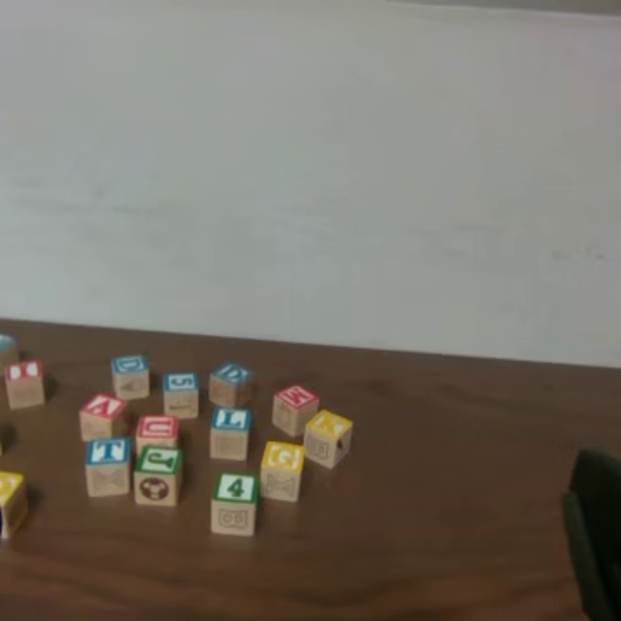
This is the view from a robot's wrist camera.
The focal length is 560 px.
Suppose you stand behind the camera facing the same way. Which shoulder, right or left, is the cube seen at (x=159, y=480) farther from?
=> Right.
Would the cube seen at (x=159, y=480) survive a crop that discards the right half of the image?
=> Yes.
